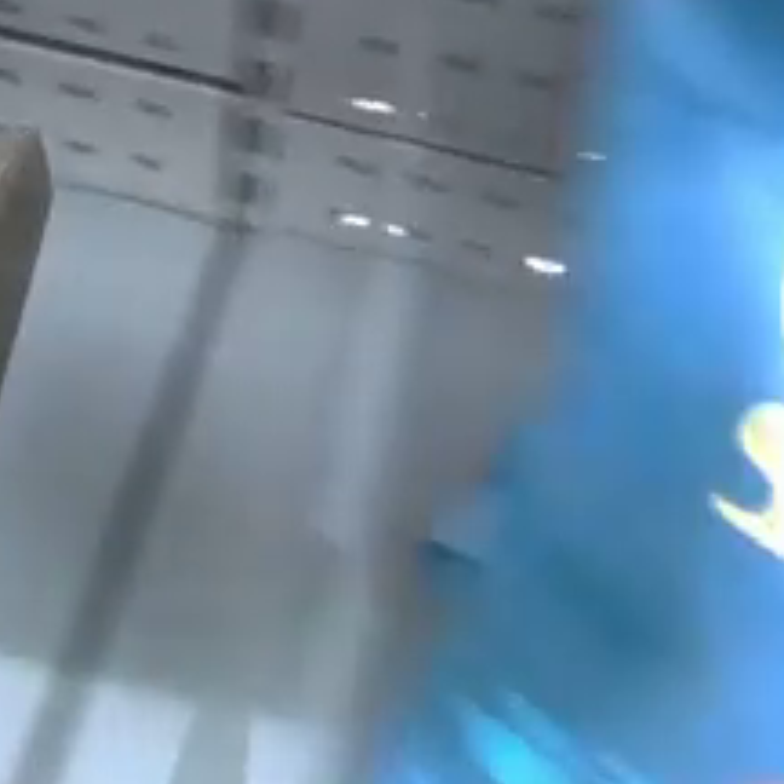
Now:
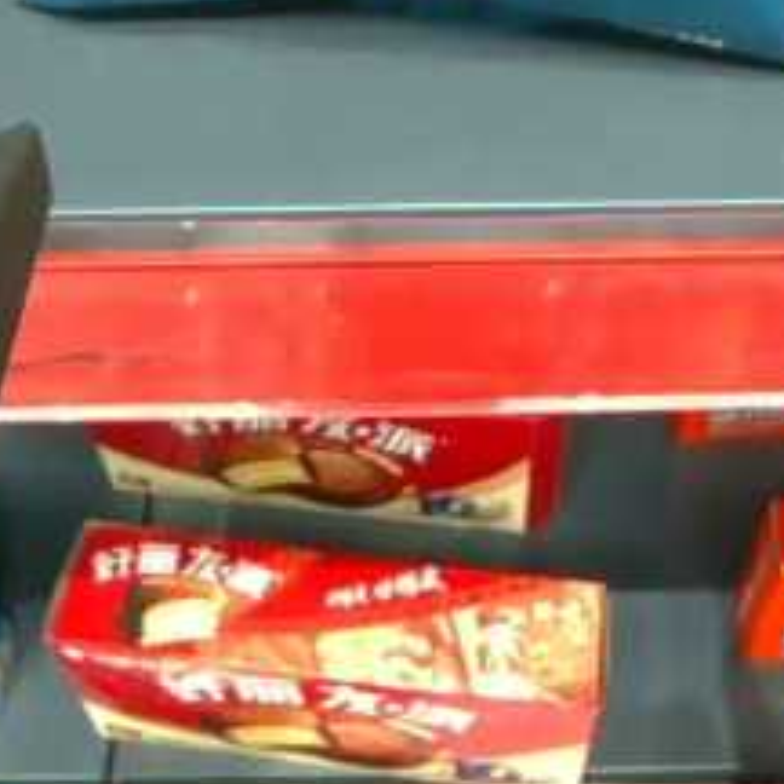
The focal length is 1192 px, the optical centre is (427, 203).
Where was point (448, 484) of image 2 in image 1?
out of view
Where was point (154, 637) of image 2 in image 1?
out of view
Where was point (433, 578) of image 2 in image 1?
out of view
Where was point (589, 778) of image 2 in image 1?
out of view
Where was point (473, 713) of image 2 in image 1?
out of view
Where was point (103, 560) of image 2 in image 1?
out of view
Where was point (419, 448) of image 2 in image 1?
out of view
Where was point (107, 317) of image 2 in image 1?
out of view
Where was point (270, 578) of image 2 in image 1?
out of view
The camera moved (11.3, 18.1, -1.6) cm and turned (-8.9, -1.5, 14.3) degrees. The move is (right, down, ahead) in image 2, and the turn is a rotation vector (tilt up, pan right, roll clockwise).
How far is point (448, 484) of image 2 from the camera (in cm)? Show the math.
In image 1: out of view, so can't triangulate
Estimated depth ≈ 63.1 cm
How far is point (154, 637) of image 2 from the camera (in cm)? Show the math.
In image 1: out of view, so can't triangulate
Estimated depth ≈ 51.5 cm
